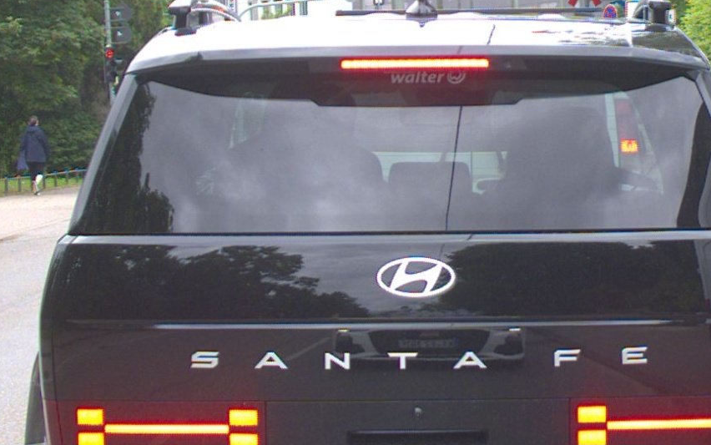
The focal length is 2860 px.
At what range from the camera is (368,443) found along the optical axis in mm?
6097

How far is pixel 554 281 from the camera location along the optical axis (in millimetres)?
6055

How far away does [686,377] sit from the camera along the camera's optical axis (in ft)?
19.7

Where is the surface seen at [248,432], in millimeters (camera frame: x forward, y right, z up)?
(6071, -226, -438)

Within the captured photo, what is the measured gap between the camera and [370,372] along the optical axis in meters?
6.13

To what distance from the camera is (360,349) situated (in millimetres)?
5768

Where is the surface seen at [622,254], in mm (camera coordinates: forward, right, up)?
(6084, 568, -68)

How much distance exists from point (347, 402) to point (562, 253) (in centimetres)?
56

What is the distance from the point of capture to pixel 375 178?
315 inches

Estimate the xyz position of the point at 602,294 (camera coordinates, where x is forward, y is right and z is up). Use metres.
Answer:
(6.01, 0.52, -0.15)

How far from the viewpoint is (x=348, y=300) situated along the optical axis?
6.04m

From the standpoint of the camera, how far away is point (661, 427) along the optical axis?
19.9 ft

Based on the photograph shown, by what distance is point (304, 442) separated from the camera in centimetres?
604
